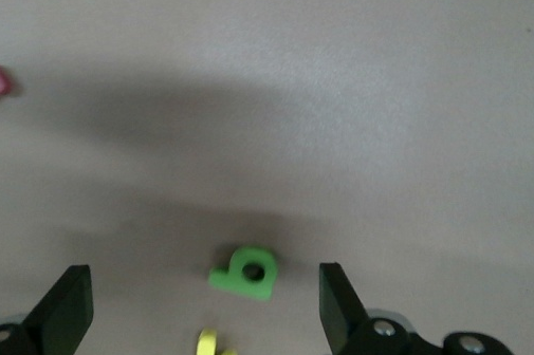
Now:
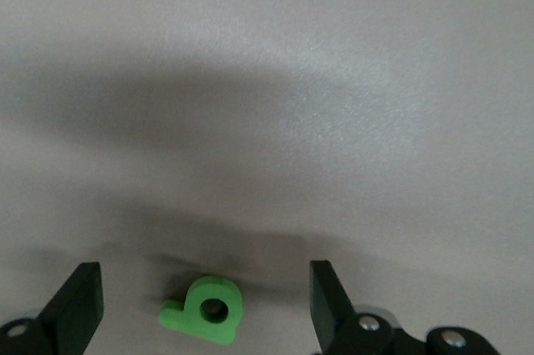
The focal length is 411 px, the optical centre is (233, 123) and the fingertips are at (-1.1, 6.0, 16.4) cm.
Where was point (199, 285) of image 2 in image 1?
[240, 252]
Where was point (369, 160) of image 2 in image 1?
[373, 147]
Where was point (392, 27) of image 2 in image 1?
[388, 39]
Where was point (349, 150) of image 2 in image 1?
[356, 140]
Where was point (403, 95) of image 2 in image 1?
[398, 93]
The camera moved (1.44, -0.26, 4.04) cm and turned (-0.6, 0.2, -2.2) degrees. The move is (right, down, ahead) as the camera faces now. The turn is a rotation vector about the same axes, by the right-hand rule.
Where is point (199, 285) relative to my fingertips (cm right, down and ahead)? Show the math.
Match in image 1: (240, 252)
Lens distortion: small
With the camera's turn undone = (240, 252) rotated by (0.6, -0.2, 2.2) degrees = (234, 247)
Parallax in y = 247 - 285 = -38 px
Pixels from centre = 247 - 123 = 124 px
Depth = (focal length * move down - pixels from centre * move ahead) / parallax = (411 * (-0.26) - 124 * 4.04) / (-38) = (-106.86 - 500.96) / (-38) = -607.82 / (-38) = 16.0 cm
Right of the camera = (x - centre x) * depth / focal length = (199 - 233) * 16.0 / 411 = -1.3 cm
Down from the camera = (y - centre y) * depth / focal length = (285 - 123) * 16.0 / 411 = 6.3 cm
From the fingertips = (right, down, depth) - fingertips = (-1.3, 6.3, 16.0) - (-1.1, 6.0, 16.4) = (-0.2, 0.3, -0.4) cm
If I closed now, would that point be between the fingertips? yes
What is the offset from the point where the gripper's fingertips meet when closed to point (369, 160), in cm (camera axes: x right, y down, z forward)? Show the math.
Match in image 1: (373, 147)
Lens distortion: small
With the camera's turn undone = (373, 147) rotated by (0.6, -0.2, 2.2) degrees = (370, 148)
Parallax in y = 148 - 160 = -12 px
Pixels from centre = 148 - 123 = 25 px
Depth = (focal length * move down - pixels from centre * move ahead) / parallax = (411 * (-0.26) - 25 * 4.04) / (-12) = (-106.86 - 101) / (-12) = -207.86 / (-12) = 17.3 cm
Right of the camera = (x - centre x) * depth / focal length = (369 - 233) * 17.3 / 411 = 5.7 cm
Down from the camera = (y - centre y) * depth / focal length = (160 - 123) * 17.3 / 411 = 1.6 cm
From the fingertips = (right, down, depth) - fingertips = (5.7, 1.6, 17.3) - (-1.1, 6.0, 16.4) = (6.8, -4.4, 0.9) cm
If I closed now, would that point be between the fingertips? no
